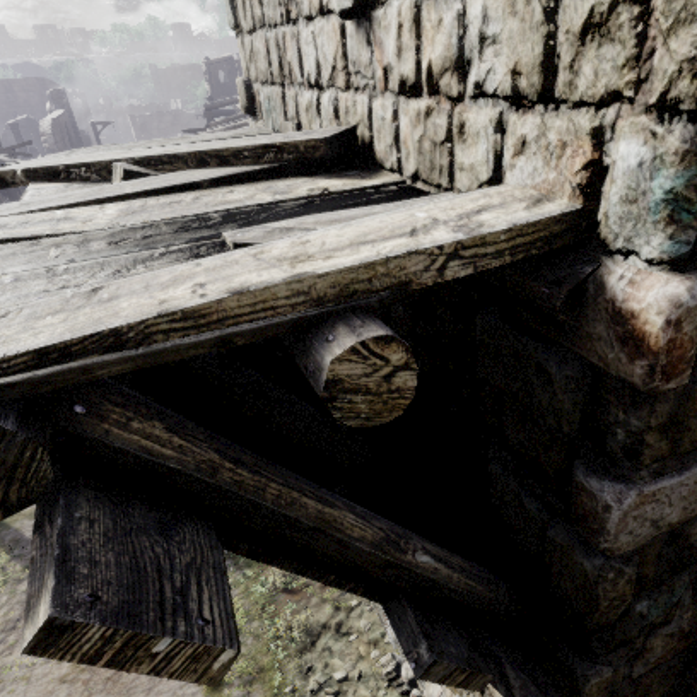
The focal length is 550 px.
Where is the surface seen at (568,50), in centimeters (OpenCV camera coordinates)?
(73, -96, 179)

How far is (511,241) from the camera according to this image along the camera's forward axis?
1.82 metres

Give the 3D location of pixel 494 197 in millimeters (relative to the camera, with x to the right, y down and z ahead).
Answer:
(574, -574, 2104)

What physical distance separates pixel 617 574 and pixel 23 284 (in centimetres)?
258

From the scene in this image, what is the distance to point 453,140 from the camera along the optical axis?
2.60 meters

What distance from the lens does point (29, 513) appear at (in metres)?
11.1

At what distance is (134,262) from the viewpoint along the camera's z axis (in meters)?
2.26

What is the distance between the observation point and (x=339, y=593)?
8.11 meters

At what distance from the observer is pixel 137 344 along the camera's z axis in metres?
1.54

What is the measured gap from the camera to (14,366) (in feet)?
4.81

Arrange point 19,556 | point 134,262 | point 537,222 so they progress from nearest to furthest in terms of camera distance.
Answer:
1. point 537,222
2. point 134,262
3. point 19,556

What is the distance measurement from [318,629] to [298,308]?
723 centimetres

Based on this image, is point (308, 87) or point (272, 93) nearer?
point (308, 87)

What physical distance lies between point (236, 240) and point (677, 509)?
84.6 inches

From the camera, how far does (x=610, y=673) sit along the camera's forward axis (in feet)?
8.29

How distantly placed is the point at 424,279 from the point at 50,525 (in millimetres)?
1220

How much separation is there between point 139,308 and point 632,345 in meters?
1.51

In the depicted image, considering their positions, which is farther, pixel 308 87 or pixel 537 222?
pixel 308 87

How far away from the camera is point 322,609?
7898mm

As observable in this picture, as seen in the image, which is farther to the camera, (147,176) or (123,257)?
(147,176)

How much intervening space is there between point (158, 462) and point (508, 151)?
174 cm

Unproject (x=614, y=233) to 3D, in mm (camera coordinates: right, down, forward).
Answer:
(891, -381, 1755)

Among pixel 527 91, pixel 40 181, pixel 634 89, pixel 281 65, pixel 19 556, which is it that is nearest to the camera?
pixel 634 89
